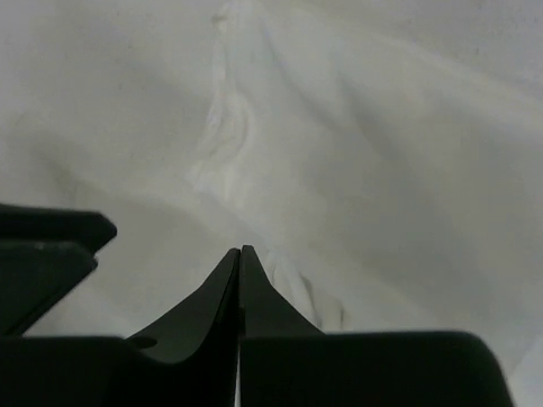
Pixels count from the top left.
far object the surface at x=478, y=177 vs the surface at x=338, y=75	the surface at x=338, y=75
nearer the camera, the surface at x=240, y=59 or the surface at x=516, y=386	the surface at x=516, y=386
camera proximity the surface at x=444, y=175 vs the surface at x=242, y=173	the surface at x=444, y=175
